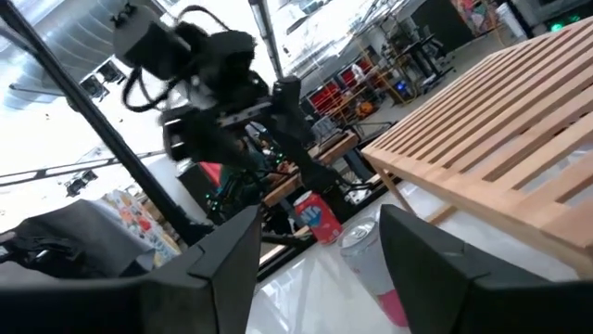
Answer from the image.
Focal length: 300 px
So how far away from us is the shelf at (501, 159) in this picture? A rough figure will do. About 186 mm.
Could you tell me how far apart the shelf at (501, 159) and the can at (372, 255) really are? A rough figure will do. About 178 mm.
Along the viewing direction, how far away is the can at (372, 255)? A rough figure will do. About 325 mm.
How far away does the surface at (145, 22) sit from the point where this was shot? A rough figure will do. About 307 mm.
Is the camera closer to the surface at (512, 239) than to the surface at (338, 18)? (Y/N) Y.
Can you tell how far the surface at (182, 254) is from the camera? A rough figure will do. About 66 mm.
